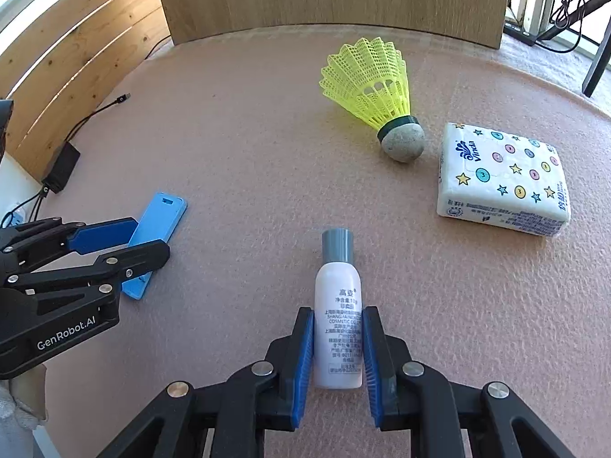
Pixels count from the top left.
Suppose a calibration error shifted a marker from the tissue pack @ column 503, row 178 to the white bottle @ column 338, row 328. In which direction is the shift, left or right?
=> left
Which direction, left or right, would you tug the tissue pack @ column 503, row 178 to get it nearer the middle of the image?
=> left
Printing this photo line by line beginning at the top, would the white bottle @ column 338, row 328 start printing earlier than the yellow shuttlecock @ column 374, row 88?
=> no
